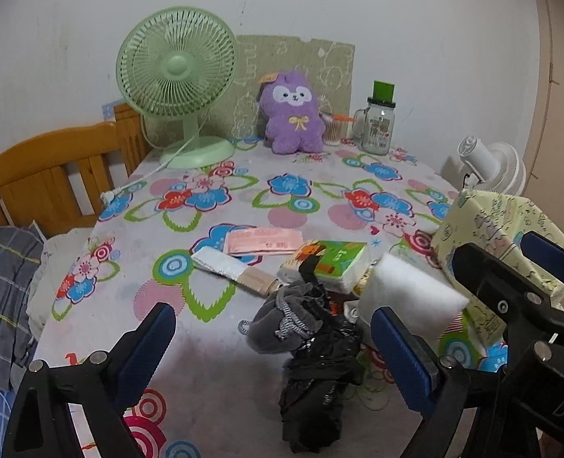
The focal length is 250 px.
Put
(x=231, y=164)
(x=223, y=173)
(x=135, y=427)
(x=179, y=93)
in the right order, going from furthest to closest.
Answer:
(x=231, y=164), (x=223, y=173), (x=179, y=93), (x=135, y=427)

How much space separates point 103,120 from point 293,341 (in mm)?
706

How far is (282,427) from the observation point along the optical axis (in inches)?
5.51

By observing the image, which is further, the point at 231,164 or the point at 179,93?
the point at 231,164

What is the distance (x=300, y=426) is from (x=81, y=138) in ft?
2.50

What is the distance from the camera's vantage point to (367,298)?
17.2cm

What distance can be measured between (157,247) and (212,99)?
0.29 metres

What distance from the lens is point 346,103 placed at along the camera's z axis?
0.64 metres

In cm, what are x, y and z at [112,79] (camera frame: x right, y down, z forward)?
(-43.4, -39.5, 45.8)

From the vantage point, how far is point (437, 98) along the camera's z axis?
0.65 m

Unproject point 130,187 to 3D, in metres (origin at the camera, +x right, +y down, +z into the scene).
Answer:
(-0.284, -0.079, 0.411)

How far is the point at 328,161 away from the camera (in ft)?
1.72

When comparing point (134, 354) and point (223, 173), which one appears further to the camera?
point (223, 173)

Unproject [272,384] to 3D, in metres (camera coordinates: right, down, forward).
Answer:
(-0.007, 0.120, 0.168)

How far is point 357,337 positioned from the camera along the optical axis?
178 millimetres

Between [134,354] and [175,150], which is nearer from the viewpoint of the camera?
[134,354]

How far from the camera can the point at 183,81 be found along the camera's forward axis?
1.127 feet

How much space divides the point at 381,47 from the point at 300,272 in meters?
0.69

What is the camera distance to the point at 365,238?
0.32 meters

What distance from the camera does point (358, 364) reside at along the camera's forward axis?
5.78 inches

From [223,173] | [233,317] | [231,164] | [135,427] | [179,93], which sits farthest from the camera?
[231,164]

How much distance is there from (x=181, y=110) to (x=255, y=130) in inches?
10.86

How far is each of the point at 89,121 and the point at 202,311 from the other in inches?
25.72
